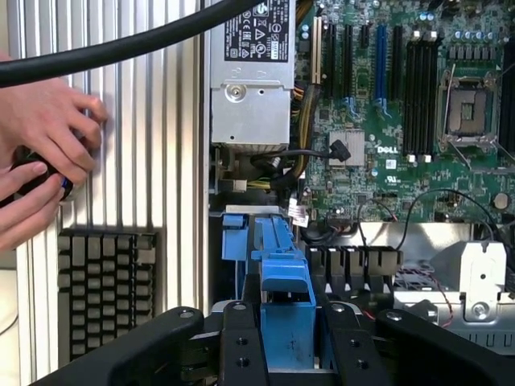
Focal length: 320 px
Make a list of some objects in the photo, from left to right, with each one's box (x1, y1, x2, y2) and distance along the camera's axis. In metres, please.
silver power supply: [210, 0, 295, 153]; 0.248 m
green motherboard: [297, 0, 515, 222]; 0.397 m

